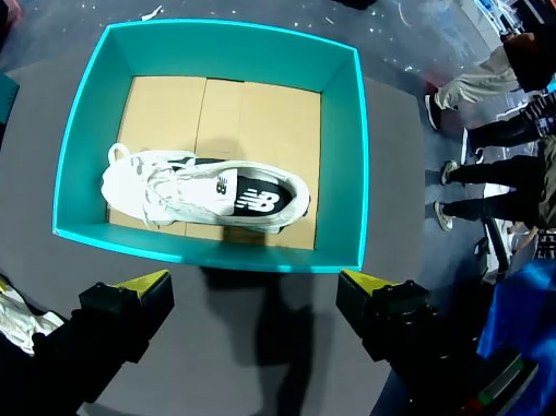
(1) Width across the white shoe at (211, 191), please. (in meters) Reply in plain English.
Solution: A grasp on the white shoe at (211, 191) requires a jaw opening of about 0.073 m.
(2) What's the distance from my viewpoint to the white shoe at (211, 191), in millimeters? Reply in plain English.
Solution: The depth of the white shoe at (211, 191) is 259 mm.
